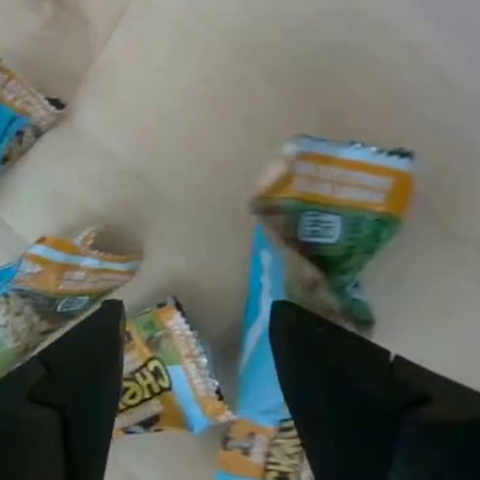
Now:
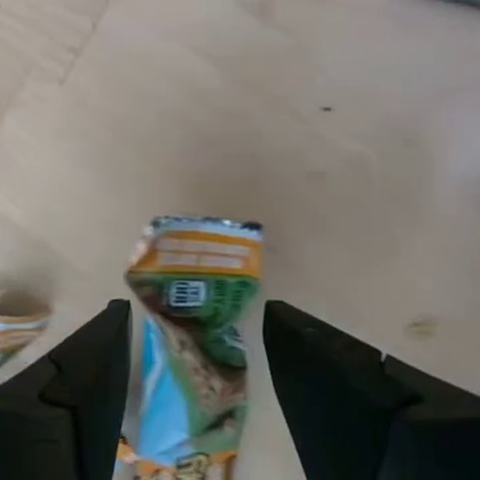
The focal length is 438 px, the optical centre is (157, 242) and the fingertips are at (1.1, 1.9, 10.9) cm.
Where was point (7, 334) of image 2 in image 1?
[99, 274]
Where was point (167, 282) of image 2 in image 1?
[299, 213]
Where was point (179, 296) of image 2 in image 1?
[310, 229]
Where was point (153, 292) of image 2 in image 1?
[282, 222]
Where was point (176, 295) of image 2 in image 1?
[306, 228]
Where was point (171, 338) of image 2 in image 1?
[303, 273]
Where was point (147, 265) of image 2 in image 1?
[280, 190]
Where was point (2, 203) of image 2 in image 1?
[100, 132]
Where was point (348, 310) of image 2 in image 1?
out of view
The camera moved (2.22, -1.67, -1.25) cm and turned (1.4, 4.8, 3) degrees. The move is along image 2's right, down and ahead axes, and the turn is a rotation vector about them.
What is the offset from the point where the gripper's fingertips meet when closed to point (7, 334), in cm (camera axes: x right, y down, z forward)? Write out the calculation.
Same point in image 1: (99, 274)
Lens distortion: small
Without the rotation = (99, 274) rotated by (-1.4, -4.8, -3) degrees = (63, 289)
Disparity in x = 63 - 7 = 56 px
Pixels from centre = 63 - 157 = -94 px
Depth = (focal length × move right - pixels from centre × move ahead) / disparity = (438 × 2.22 - (-94) × (-1.25)) / 56 = (972.36 - 117.5) / 56 = 854.86 / 56 = 15.3 cm
Right of the camera = (x - centre x) × depth / focal length = (7 - 157) × 15.3 / 438 = -5.2 cm
Down from the camera = (y - centre y) × depth / focal length = (334 - 242) × 15.3 / 438 = 3.2 cm
From the fingertips = (right, down, depth) - fingertips = (-5.2, 3.2, 15.3) - (1.1, 1.9, 10.9) = (-6.3, 1.3, 4.4) cm
Would the fingertips close on that exact spot? no
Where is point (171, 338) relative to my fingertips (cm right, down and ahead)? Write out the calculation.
Same point in image 1: (303, 273)
Lens distortion: small
Without the rotation = (303, 273) rotated by (-1.4, -4.8, -3) degrees = (265, 276)
Disparity in x = 265 - 171 = 94 px
Pixels from centre = 265 - 157 = 108 px
Depth = (focal length × move right - pixels from centre × move ahead) / disparity = (438 × 2.22 - 108 × (-1.25)) / 94 = (972.36 - (-135)) / 94 = 1107.36 / 94 = 11.8 cm
Right of the camera = (x - centre x) × depth / focal length = (171 - 157) × 11.8 / 438 = 0.4 cm
Down from the camera = (y - centre y) × depth / focal length = (338 - 242) × 11.8 / 438 = 2.6 cm
From the fingertips = (right, down, depth) - fingertips = (0.4, 2.6, 11.8) - (1.1, 1.9, 10.9) = (-0.7, 0.7, 0.9) cm
Would the fingertips close on that exact spot? maybe
